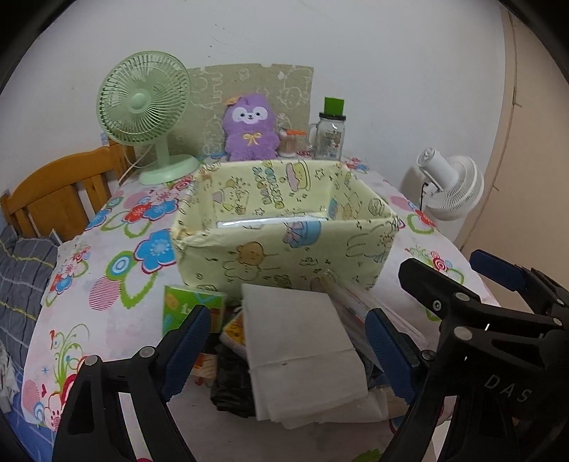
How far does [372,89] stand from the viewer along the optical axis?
543mm

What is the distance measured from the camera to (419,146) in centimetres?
70.6

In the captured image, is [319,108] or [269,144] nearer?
[269,144]

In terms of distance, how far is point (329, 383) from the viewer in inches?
4.05

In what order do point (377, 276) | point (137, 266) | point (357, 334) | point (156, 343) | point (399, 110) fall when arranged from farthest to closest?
1. point (399, 110)
2. point (137, 266)
3. point (377, 276)
4. point (156, 343)
5. point (357, 334)

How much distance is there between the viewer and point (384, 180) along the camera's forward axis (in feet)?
1.68

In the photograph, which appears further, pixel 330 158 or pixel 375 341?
pixel 330 158

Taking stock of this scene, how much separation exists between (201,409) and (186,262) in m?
0.12

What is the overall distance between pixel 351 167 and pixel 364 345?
528 mm

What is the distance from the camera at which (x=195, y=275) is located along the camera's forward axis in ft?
0.55

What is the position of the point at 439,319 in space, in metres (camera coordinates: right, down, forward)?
(0.185, 0.086, 0.208)

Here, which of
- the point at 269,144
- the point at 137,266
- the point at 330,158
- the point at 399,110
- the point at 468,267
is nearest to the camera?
the point at 137,266

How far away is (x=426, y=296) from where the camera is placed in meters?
0.09

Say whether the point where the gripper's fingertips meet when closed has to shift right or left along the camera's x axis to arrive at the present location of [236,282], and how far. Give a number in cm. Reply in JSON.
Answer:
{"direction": "left", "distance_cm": 4.3}

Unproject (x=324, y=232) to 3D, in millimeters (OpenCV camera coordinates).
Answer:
(29, -12, 166)

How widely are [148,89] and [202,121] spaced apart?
269 millimetres

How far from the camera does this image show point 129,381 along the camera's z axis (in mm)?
49

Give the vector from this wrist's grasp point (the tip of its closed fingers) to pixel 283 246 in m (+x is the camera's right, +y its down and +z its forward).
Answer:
(-0.002, -0.036, 0.035)

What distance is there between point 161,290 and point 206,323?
16.1cm

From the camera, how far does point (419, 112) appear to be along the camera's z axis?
0.61 m

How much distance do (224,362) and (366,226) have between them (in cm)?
15.4

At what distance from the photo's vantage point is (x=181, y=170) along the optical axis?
475mm

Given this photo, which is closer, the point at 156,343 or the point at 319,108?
the point at 156,343

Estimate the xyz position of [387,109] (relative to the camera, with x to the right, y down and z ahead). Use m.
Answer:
(0.354, -0.489, 0.597)

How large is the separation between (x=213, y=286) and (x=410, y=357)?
6.32 inches

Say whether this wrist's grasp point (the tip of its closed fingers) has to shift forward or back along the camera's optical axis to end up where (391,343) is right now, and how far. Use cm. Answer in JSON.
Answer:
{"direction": "back", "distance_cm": 5.1}

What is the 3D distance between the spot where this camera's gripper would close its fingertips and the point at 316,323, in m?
0.02
